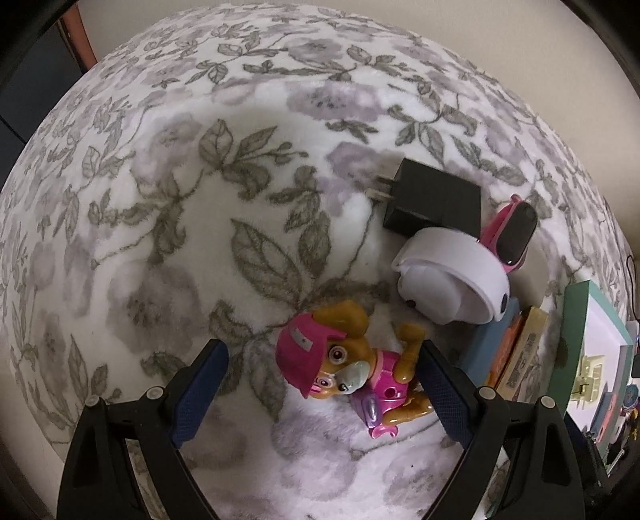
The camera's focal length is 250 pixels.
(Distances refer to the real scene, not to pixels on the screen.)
> what is distance between point (485, 294) and point (258, 272)
0.108 meters
> closer one? point (312, 427) / point (485, 294)
point (485, 294)
> If I'm looking through this camera, how far away is point (186, 307)?
0.117 meters
> Which lies at the greater depth: point (312, 337) or point (284, 189)?
point (284, 189)
> Tell me the distance from the camera to point (258, 272).
0.124 meters
> What's the z-distance of point (156, 199) from the camera?
0.128 meters
